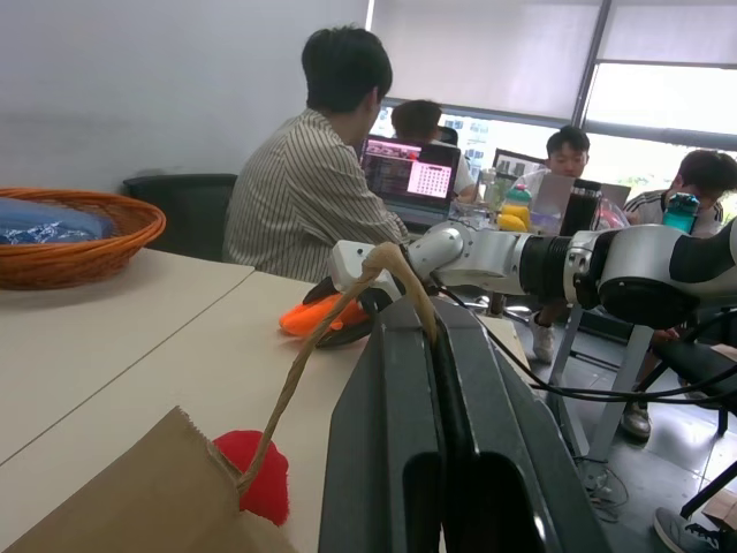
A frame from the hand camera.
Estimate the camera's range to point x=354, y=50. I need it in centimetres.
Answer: 92.0cm
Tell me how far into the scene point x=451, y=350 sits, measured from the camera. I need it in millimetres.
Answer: 71mm
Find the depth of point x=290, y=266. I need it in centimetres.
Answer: 93.9cm
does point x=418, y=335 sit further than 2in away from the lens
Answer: yes
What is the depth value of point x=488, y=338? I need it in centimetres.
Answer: 7.4cm
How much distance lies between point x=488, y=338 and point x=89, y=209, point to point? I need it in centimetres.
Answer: 92.2cm
